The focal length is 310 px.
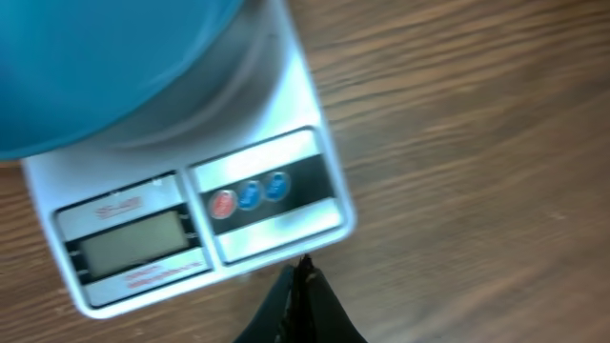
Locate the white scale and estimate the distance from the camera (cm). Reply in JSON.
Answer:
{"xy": [191, 219], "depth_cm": 15.9}

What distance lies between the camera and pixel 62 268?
0.516 ft

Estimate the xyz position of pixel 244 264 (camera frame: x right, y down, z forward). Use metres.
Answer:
(-0.032, 0.048, 0.161)

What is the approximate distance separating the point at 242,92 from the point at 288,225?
72mm

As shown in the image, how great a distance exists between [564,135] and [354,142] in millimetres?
124

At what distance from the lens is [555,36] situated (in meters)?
0.183

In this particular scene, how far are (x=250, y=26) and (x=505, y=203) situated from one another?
0.563ft

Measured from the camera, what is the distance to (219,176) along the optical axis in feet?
0.518

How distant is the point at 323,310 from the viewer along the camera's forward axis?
6.6 centimetres

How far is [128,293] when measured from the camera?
6.28 inches

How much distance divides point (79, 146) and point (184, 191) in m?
0.057

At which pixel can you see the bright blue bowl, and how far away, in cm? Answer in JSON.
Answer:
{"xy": [95, 66], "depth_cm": 14.5}

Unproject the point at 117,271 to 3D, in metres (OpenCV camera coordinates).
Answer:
(-0.097, 0.051, 0.159)

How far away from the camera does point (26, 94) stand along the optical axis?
131 mm

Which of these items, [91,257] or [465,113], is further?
[465,113]

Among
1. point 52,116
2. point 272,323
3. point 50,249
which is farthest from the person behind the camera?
point 50,249

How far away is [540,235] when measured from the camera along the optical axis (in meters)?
0.176

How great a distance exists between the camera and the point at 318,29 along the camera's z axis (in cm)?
18.3

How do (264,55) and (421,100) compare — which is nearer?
(264,55)
